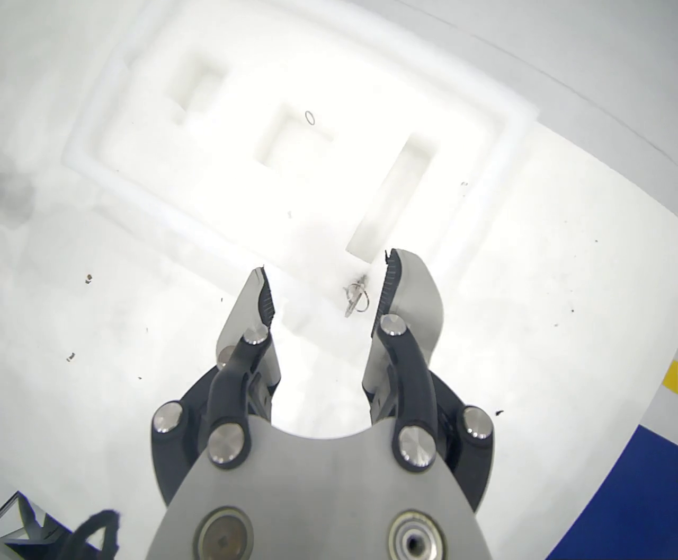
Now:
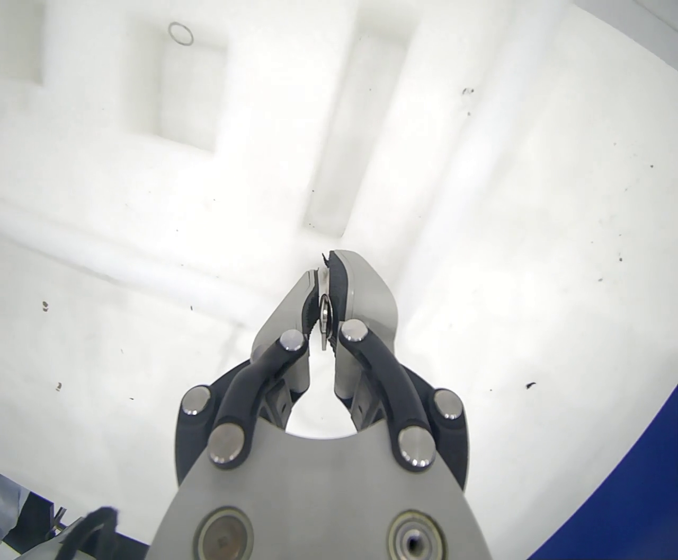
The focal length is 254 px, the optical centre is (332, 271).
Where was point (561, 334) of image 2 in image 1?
[524, 367]
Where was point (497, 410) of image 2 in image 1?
hidden
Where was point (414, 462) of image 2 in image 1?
on the gripper
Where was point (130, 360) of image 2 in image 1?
[152, 340]
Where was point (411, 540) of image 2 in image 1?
on the gripper
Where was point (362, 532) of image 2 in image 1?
on the gripper
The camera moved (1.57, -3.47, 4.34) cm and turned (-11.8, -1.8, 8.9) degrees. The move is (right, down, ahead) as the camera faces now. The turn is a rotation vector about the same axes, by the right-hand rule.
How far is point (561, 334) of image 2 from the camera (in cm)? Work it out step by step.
Same point in image 1: (524, 367)
Lens distortion: too large to triangulate
Depth by eye ≈ 18.3 cm
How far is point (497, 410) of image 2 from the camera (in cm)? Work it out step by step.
Same point in image 1: hidden, so can't triangulate
Depth by eye ≈ 20.1 cm
